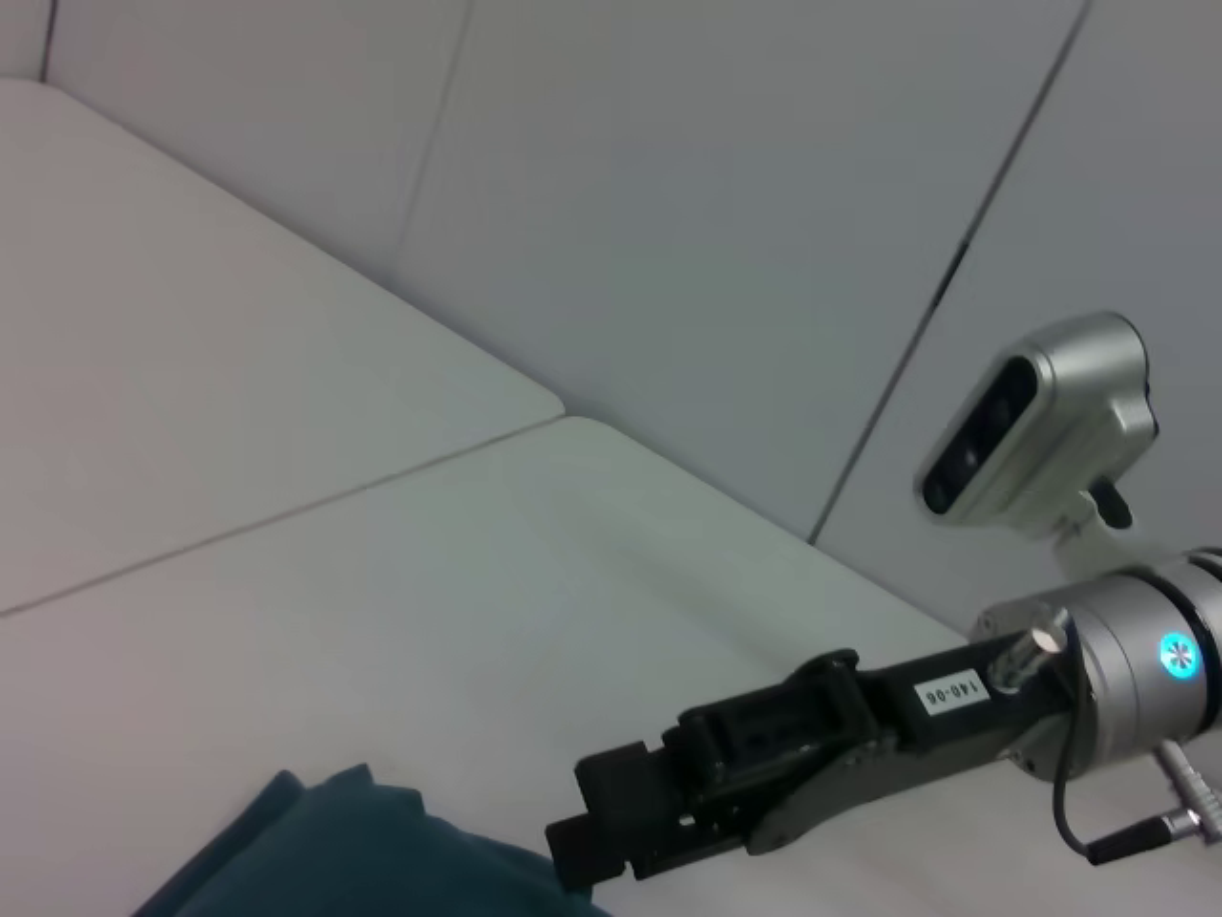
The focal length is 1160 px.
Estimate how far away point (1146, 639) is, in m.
0.372
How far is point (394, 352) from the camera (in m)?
0.801
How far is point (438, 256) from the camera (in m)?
0.882
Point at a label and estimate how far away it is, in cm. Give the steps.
Position in the image: (961, 688)
Edges: (922, 700), (983, 683)
Span in the image = √((983 - 922)² + (700 - 683)²) = 63 px
Real span ≈ 2.1 cm
Depth = focal length × real span / span in the image = 1160 × 2.1 / 63 = 38.7 cm
